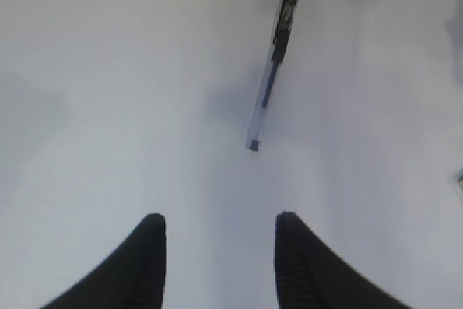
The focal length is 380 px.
how should the end effector move to reach the pen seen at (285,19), relative to itself

The move is 6.1 cm to the right, 5.0 cm up and 26.0 cm forward.

